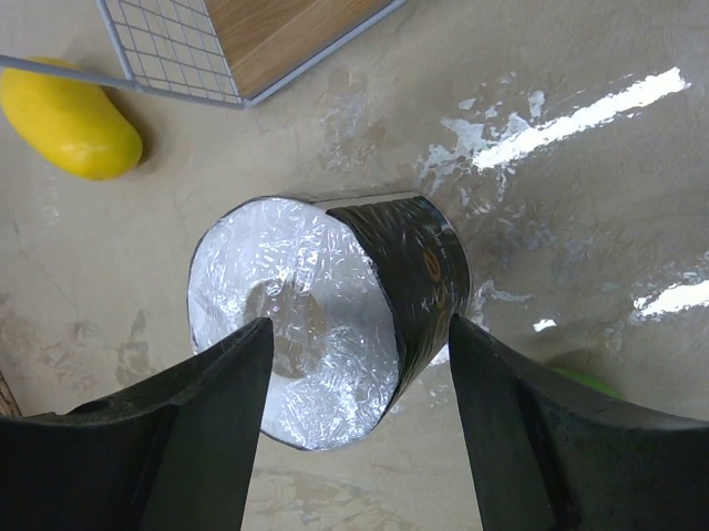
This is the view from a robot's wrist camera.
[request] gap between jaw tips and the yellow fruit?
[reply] 26.7 cm
